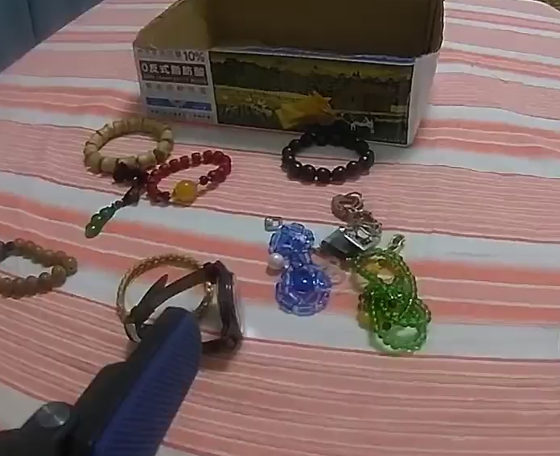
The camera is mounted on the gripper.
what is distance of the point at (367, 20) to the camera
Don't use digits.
fifty-five centimetres

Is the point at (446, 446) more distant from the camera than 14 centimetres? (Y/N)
Y

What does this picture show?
Several beaded bracelets, a watch and small beaded trinkets are spread on a striped cloth in front of an open cardboard box, with a gripper reaching in from the lower left.

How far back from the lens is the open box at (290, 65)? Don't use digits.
forty-one centimetres

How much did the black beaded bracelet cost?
The photo can't show what it cost.

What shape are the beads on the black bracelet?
Round, like little balls.

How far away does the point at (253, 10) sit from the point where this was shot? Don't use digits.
fifty-eight centimetres

